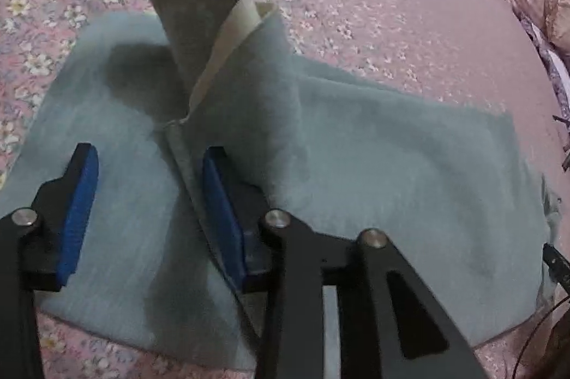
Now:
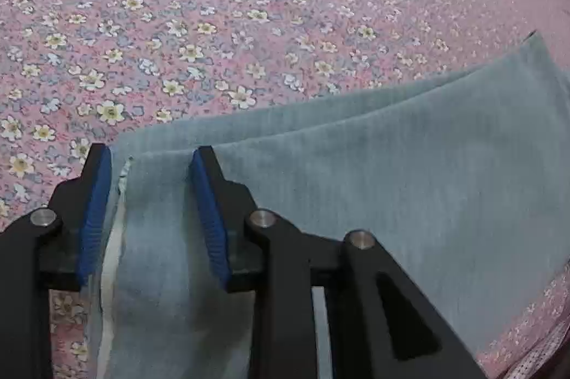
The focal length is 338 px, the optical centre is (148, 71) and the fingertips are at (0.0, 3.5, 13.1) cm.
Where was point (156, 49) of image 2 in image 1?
out of view
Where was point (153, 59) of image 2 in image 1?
out of view
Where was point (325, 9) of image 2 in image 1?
[314, 0]
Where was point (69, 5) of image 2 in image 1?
out of view
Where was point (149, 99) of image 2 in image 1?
out of view
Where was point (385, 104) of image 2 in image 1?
[342, 81]
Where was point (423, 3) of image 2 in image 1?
[406, 39]
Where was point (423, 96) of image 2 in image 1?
[378, 91]
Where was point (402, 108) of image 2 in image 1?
[356, 90]
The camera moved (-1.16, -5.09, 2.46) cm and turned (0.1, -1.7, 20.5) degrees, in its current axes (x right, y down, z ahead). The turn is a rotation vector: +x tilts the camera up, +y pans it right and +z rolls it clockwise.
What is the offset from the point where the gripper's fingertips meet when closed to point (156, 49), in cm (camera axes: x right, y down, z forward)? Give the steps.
Match in image 1: out of view, so can't triangulate
Depth by eye ≈ 17.5 cm
Right of the camera = (x − centre x) × depth ÷ focal length = (156 − 148) × 17.5 ÷ 338 = 0.4 cm
Down from the camera = (y − centre y) × depth ÷ focal length = (49 − 71) × 17.5 ÷ 338 = -1.1 cm
From the fingertips = (right, down, depth) − fingertips = (0.4, -1.1, 17.5) − (0.0, 3.5, 13.1) = (0.4, -4.6, 4.4) cm
Between the fingers? no
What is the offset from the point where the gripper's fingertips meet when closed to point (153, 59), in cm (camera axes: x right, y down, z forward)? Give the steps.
Match in image 1: out of view, so can't triangulate
Depth by eye ≈ 17.1 cm
Right of the camera = (x − centre x) × depth ÷ focal length = (153 − 148) × 17.1 ÷ 338 = 0.3 cm
Down from the camera = (y − centre y) × depth ÷ focal length = (59 − 71) × 17.1 ÷ 338 = -0.6 cm
From the fingertips = (right, down, depth) − fingertips = (0.3, -0.6, 17.1) − (0.0, 3.5, 13.1) = (0.3, -4.1, 4.0) cm
Between the fingers? no
